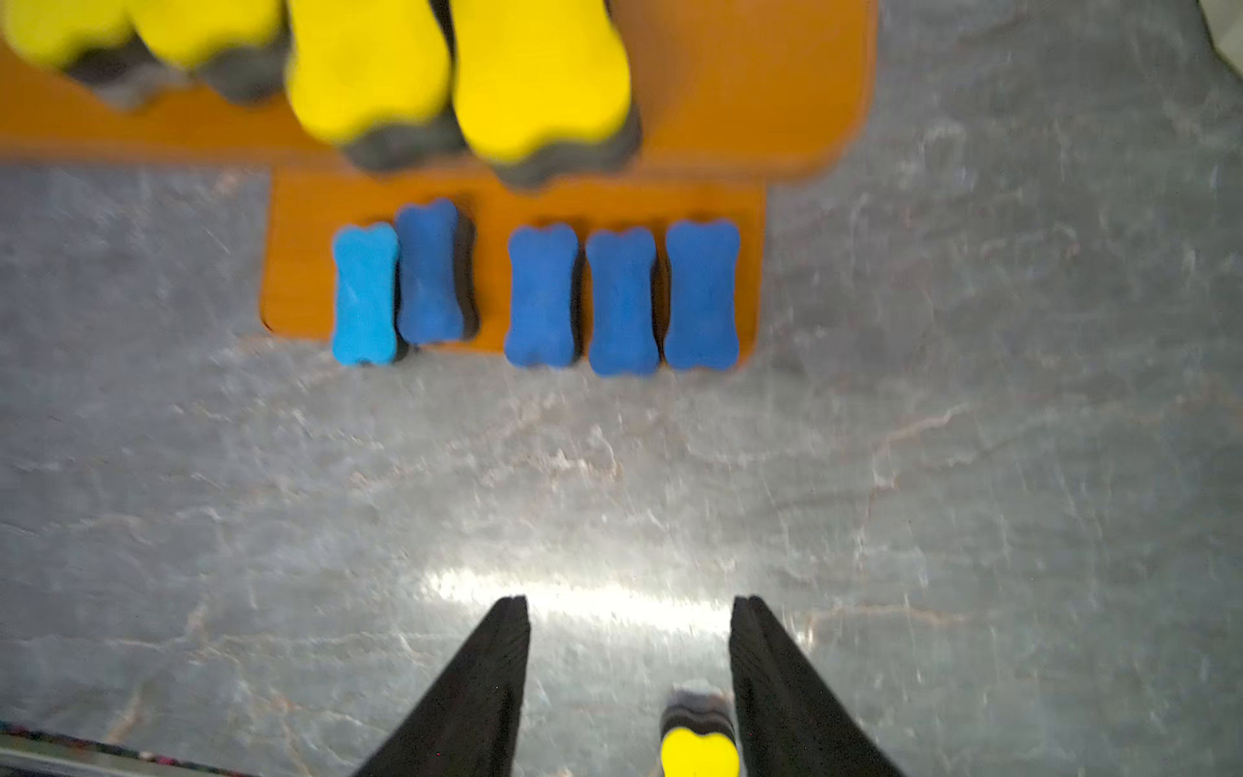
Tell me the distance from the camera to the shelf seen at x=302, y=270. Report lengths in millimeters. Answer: 271 millimeters
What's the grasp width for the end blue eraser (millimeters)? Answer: 31 millimeters
